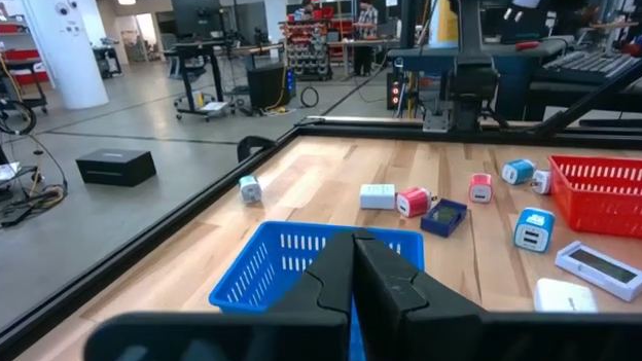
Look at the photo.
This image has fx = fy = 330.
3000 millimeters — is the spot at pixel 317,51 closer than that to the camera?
no
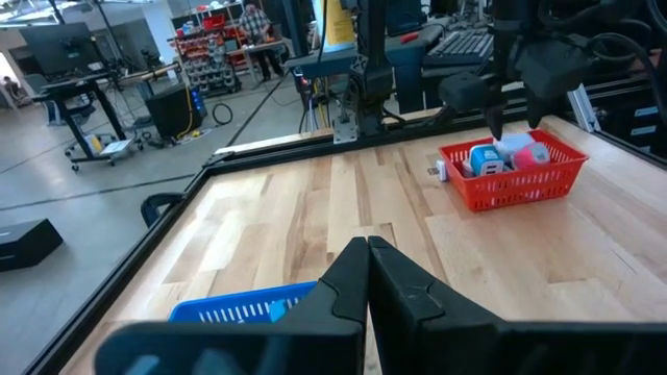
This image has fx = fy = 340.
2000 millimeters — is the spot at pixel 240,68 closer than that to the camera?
no
